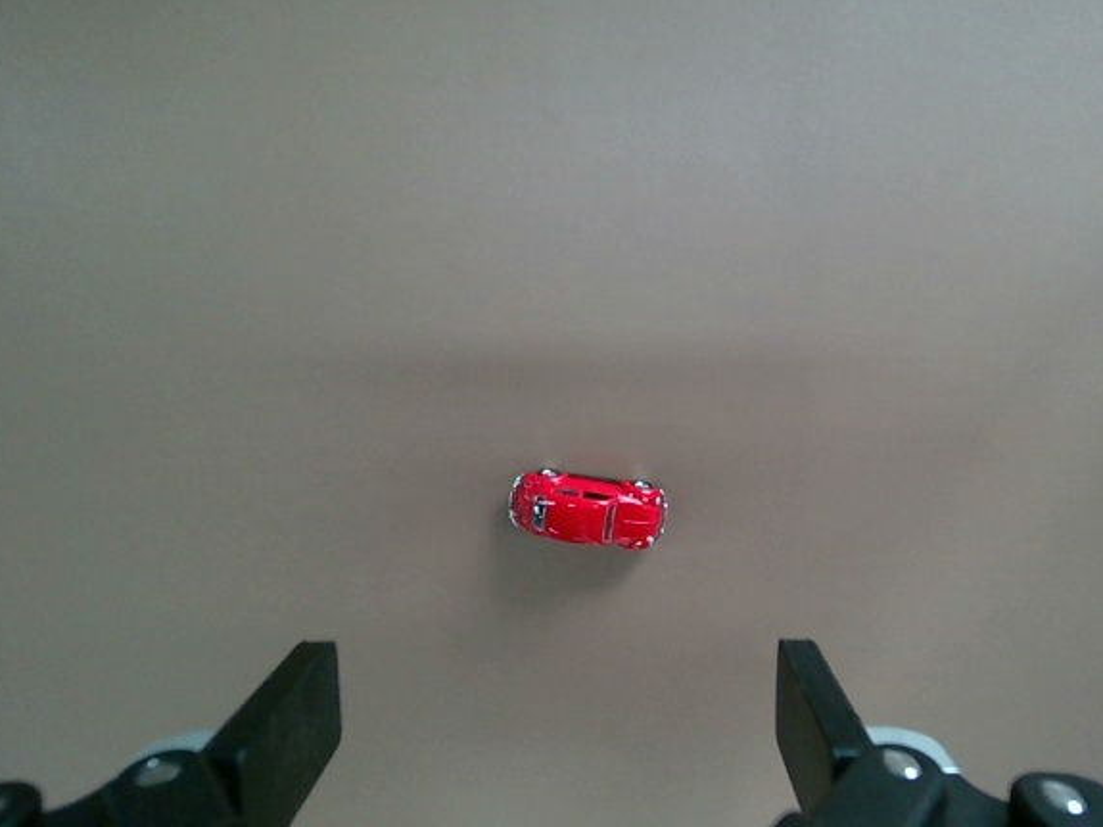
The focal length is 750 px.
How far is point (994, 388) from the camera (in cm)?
52.7
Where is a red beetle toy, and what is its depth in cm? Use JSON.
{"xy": [587, 505], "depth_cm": 51.2}
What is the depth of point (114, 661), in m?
0.573
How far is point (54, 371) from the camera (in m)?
0.530
